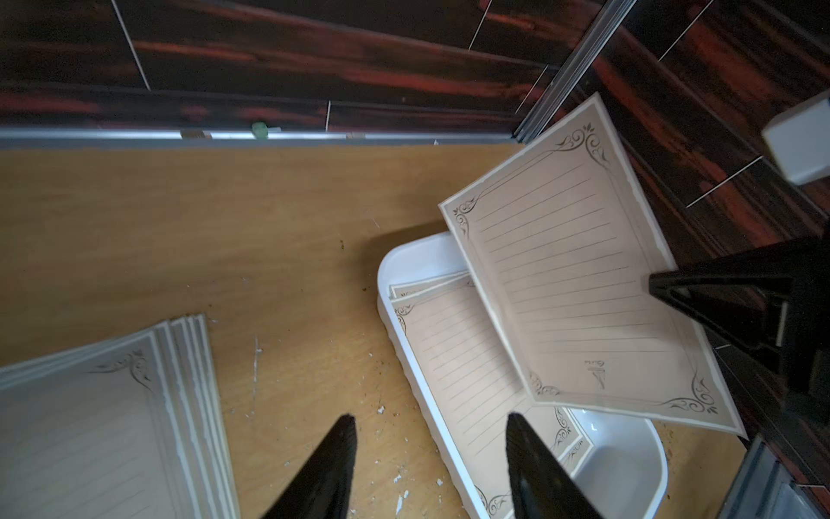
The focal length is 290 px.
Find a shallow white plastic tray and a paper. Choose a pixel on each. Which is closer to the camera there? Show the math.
Shallow white plastic tray: pixel (620, 478), depth: about 33.3 cm
Paper: pixel (557, 233), depth: about 24.2 cm
Compare the depths: 24.2 < 33.3
Closer: paper
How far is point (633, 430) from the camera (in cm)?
34.9
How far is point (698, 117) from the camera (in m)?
0.474
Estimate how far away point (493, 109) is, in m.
0.630
